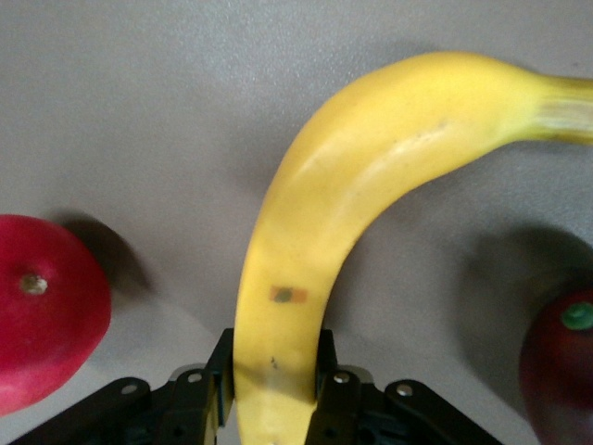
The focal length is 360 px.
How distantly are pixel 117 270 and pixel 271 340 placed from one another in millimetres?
95

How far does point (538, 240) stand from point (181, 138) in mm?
145

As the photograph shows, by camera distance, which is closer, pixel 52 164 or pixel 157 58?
pixel 157 58

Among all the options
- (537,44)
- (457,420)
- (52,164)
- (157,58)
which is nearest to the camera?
(457,420)

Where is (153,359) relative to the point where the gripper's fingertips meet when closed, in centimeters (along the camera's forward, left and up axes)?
(1.9, 6.5, -0.6)

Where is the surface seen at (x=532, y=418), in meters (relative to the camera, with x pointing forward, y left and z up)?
(0.118, -0.077, -0.064)

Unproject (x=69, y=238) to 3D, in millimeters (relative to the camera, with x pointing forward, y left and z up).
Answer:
(147, 95, -5)

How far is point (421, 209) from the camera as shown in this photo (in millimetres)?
138

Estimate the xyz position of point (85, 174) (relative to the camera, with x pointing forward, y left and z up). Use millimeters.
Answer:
(160, 96, 23)

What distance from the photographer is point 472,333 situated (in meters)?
0.147

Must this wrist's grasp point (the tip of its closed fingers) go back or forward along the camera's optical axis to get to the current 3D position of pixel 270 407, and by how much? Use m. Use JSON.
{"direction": "back", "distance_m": 0.034}

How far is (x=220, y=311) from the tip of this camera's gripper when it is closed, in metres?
0.035

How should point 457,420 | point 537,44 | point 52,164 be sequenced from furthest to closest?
point 52,164 → point 537,44 → point 457,420

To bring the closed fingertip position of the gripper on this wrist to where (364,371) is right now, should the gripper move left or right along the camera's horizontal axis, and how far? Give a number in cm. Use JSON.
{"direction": "right", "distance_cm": 3.4}

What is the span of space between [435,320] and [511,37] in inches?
4.21

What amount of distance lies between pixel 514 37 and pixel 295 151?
0.272 ft

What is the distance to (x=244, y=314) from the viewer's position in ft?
0.400

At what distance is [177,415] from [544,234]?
13.6 cm

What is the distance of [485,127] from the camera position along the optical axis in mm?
97

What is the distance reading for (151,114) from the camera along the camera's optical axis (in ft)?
0.484

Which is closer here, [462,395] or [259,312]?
[259,312]

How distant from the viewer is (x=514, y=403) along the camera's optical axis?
15.3 centimetres

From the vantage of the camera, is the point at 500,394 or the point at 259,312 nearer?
the point at 259,312

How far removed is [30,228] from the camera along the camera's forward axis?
137mm

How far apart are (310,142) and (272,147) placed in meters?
0.041

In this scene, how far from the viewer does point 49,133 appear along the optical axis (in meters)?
0.158

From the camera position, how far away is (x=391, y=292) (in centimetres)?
15.0
